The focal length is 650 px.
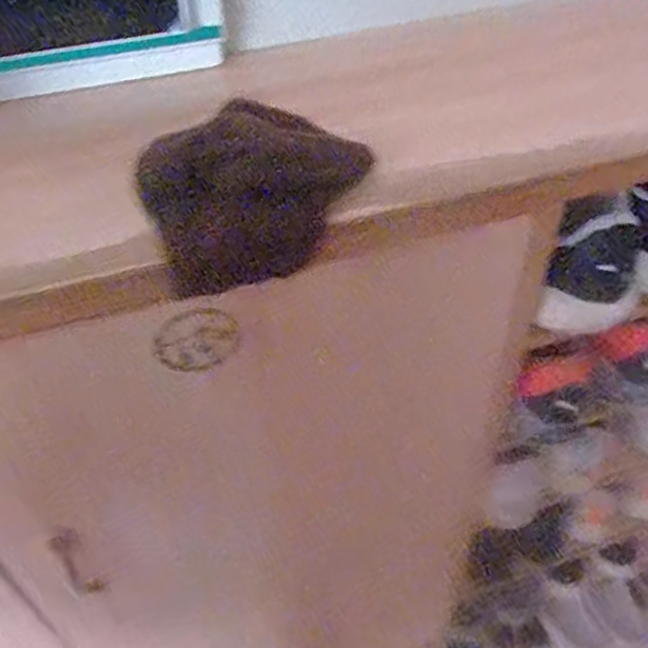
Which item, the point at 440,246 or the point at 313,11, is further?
the point at 313,11

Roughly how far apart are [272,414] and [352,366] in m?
0.079

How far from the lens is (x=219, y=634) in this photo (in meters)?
0.792

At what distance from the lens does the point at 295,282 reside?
0.431 metres

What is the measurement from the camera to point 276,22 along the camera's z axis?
589 mm

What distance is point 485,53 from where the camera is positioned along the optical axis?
628 millimetres

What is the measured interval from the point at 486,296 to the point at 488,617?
851mm

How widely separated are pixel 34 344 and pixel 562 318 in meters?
0.408

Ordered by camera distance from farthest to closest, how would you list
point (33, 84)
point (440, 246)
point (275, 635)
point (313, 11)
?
point (275, 635) → point (313, 11) → point (33, 84) → point (440, 246)

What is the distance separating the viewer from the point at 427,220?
17.31 inches

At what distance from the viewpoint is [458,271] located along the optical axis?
492 mm

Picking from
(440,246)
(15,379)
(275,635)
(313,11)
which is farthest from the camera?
(275,635)

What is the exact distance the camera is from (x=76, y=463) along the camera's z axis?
50.5 cm

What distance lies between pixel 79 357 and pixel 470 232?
0.279 meters

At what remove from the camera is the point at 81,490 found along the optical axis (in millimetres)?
531

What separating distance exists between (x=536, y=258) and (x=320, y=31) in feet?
1.061

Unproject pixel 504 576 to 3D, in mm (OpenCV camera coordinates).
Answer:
(260, 364, 979)

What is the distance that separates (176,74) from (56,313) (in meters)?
0.283

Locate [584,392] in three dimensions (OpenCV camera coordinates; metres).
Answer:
(0.243, 0.063, 0.622)

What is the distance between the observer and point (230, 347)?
45.8 centimetres

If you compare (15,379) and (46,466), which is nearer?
(15,379)

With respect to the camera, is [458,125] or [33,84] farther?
[458,125]

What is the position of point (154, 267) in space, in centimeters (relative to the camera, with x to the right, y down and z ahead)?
(-10.3, -3.5, 39.4)
